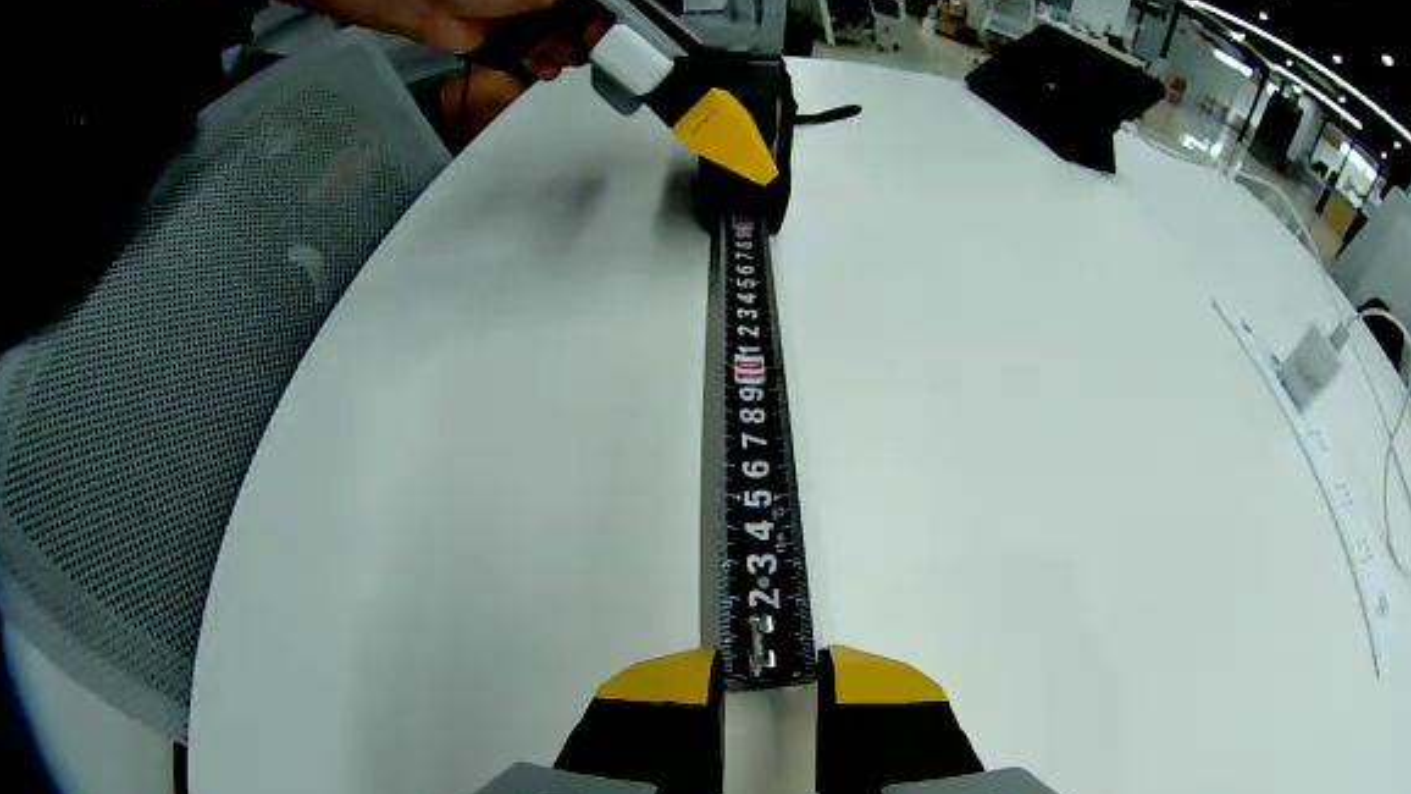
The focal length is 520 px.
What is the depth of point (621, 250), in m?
0.240
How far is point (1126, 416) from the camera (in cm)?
19.7
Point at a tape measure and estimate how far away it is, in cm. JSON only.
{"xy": [762, 577], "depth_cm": 12.4}
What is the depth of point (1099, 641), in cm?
13.3
